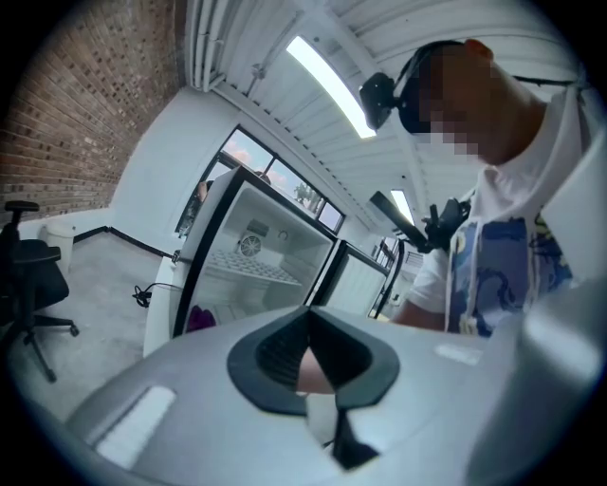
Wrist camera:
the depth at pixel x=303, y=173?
2.96 metres

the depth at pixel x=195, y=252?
0.23 metres

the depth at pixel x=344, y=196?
3.41 metres

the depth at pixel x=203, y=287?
0.43 metres

